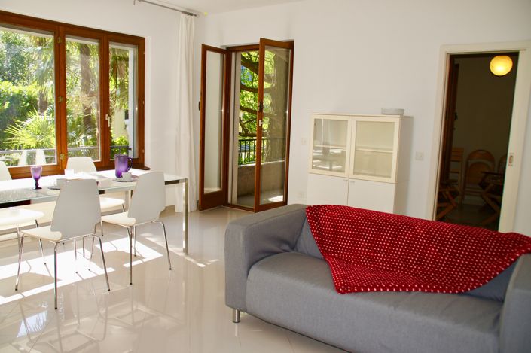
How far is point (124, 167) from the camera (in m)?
3.692
